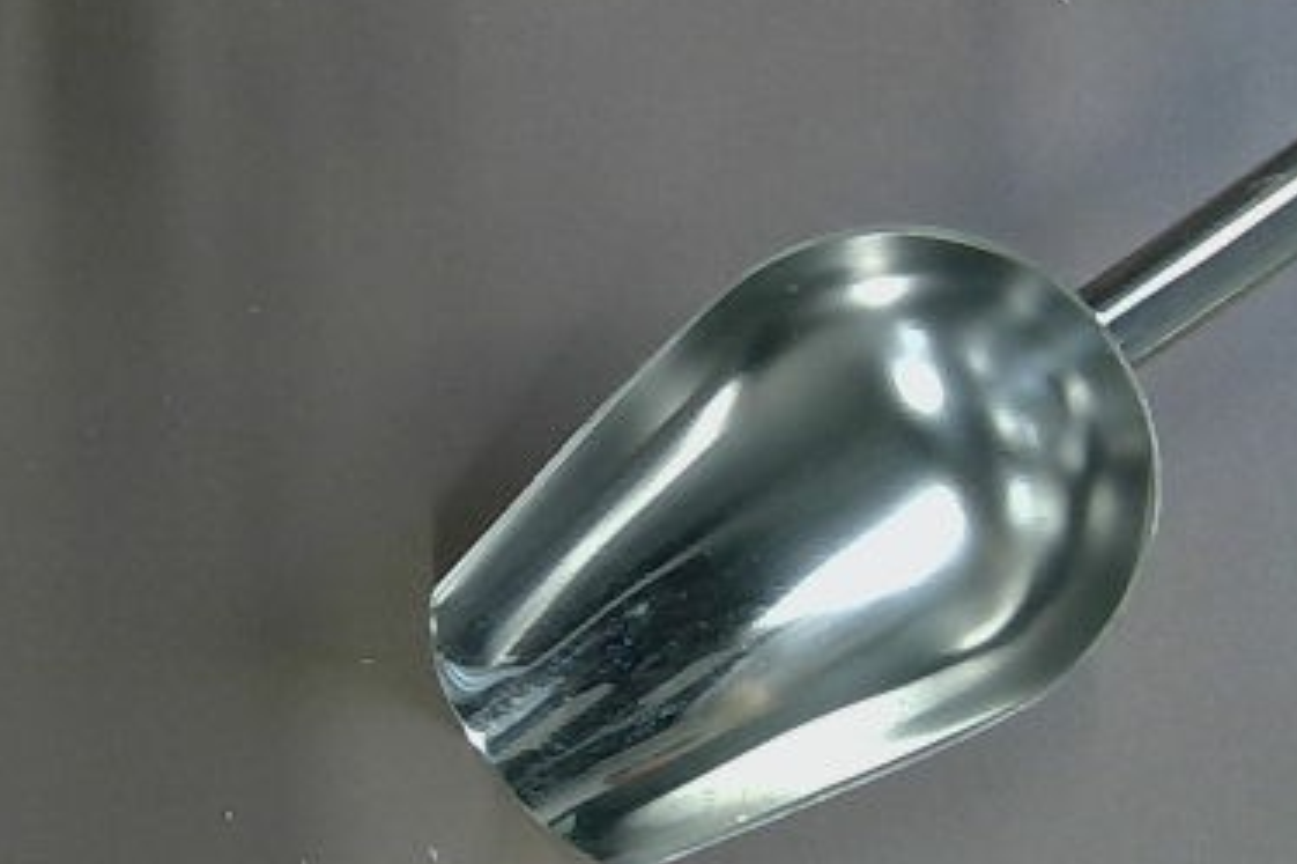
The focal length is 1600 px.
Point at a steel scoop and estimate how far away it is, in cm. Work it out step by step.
Location: (858, 511)
Endpoints: (859, 233), (1151, 525)
Span in the image = sqrt((1151 - 859)^2 + (525 - 233)^2) = 413 px
Physical span ≈ 7.7 cm
Depth = focal length * physical span / span in the image = 1600 * 7.7 / 413 = 29.8 cm
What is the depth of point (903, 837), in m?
0.340
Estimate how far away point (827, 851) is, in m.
0.340
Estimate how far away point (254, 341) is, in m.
0.338
